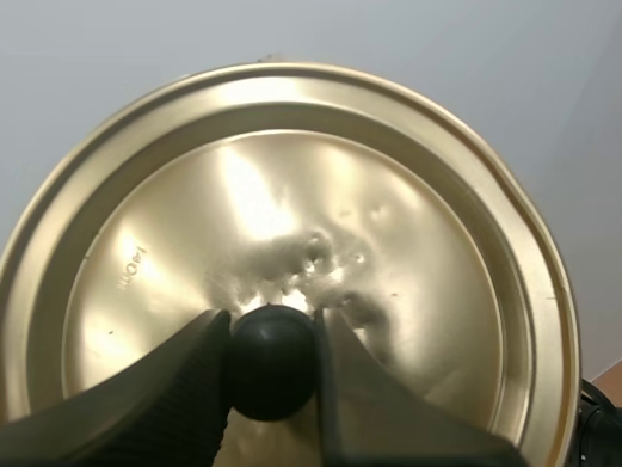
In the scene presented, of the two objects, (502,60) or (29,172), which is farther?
(502,60)

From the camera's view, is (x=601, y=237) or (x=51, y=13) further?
(x=601, y=237)

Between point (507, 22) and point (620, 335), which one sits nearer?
point (507, 22)

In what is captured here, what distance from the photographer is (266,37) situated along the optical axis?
0.39m

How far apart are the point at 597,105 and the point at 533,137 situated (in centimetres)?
8.4

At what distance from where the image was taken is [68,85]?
0.37 m

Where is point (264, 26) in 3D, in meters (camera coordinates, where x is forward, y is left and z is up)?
(0.384, 0.039, 0.174)

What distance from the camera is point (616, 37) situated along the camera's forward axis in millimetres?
464

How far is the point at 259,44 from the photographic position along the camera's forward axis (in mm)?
388

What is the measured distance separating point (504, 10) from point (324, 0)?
178 millimetres

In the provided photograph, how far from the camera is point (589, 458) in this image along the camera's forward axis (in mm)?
245

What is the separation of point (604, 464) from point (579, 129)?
37.3 cm

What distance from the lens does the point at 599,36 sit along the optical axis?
0.46 metres

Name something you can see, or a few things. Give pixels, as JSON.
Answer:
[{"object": "round gold lid", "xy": [410, 227]}]

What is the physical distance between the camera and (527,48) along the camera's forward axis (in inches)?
17.53

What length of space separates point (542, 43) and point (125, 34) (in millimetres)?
388

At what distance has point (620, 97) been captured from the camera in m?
0.49

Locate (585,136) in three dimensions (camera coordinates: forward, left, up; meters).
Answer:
(0.498, -0.304, 0.107)
